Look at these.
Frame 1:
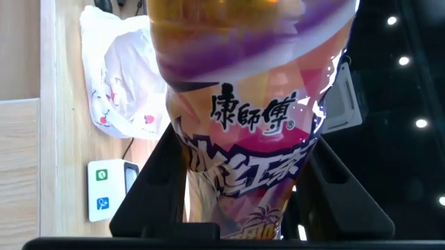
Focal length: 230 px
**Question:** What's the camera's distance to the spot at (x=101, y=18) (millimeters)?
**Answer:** Approximately 446mm

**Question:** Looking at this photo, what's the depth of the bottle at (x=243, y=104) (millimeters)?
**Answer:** Approximately 65mm

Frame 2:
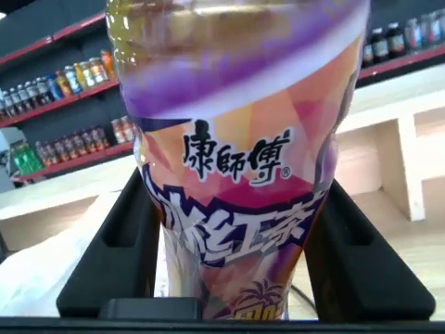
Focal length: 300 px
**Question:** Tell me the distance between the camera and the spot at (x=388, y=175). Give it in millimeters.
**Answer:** Approximately 516mm

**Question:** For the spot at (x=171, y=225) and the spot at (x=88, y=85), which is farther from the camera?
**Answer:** The spot at (x=88, y=85)

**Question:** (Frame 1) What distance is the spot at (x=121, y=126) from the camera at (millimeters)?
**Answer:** Approximately 478mm

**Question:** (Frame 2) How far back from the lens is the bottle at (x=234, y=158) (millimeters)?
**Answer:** Approximately 68mm

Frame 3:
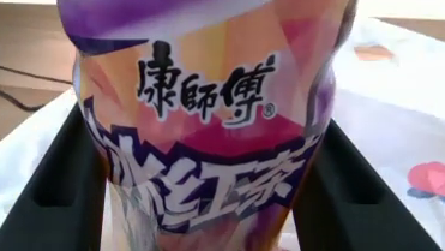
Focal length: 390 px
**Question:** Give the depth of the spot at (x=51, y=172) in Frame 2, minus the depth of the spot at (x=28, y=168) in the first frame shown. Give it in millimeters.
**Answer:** 1682mm

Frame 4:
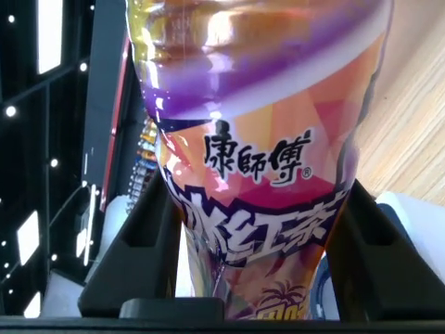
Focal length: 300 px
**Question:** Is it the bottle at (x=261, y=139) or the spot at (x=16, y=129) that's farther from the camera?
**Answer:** The spot at (x=16, y=129)

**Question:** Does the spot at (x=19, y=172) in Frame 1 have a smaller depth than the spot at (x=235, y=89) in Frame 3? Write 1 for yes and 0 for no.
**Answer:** 0

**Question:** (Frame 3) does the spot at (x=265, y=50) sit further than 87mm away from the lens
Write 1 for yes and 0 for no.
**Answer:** 0

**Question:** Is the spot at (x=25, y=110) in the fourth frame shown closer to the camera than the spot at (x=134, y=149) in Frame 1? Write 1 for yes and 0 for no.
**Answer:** 0

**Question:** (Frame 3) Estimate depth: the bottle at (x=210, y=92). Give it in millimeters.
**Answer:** Approximately 68mm

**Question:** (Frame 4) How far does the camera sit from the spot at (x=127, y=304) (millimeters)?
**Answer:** Approximately 63mm

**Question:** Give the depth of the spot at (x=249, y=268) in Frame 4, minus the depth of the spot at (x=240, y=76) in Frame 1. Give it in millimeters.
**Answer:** 28mm

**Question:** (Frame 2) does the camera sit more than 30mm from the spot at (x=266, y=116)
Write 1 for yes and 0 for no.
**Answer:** 1

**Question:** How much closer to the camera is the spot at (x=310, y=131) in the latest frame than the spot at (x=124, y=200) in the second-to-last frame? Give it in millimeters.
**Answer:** 25mm

